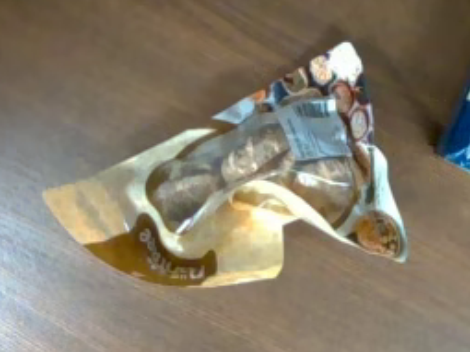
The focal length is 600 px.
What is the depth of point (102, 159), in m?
0.41
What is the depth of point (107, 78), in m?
0.41
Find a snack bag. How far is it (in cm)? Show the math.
Pixel: (183, 212)
Opposite edges: (129, 273), (376, 150)
Apparent size = √((376 − 129)² + (273 − 150)²) = 276 px
Physical size ≈ 16.1 cm
Distance = focal length × physical size ÷ apparent size = 600 × 16.1 ÷ 276 = 35.0 cm
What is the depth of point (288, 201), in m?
0.36
